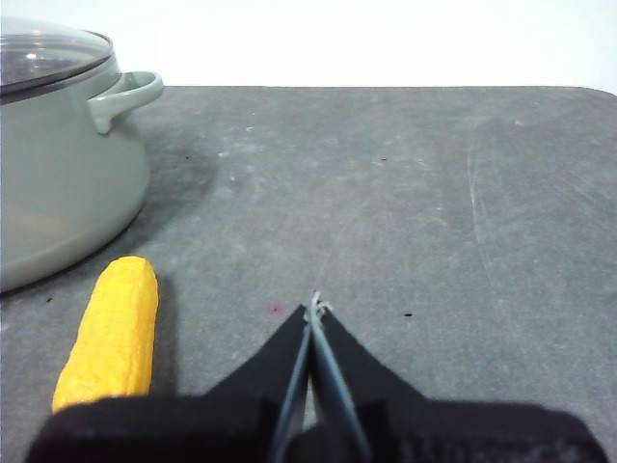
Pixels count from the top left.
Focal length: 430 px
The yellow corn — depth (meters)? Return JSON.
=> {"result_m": 0.208}
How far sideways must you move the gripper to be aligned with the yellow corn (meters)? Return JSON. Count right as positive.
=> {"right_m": -0.098}
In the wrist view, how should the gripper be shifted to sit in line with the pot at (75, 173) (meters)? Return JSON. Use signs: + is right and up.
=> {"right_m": -0.158, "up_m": 0.003}
